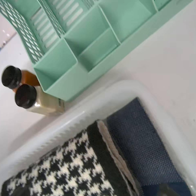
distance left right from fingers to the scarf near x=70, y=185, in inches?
left: 1.2 in

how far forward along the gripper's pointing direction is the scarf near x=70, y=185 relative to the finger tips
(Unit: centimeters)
approx. 6.7 cm

